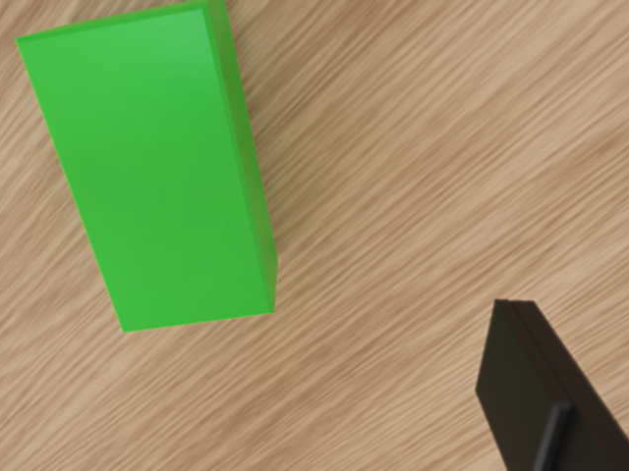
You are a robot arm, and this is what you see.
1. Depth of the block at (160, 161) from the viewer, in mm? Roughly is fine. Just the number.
137
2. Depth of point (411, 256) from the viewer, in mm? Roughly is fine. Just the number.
189
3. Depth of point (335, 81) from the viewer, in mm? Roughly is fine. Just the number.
163
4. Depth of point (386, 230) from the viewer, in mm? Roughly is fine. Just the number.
184
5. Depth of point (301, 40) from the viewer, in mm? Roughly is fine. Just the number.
157
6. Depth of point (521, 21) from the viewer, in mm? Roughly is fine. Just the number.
157
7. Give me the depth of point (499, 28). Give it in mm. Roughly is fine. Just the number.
158
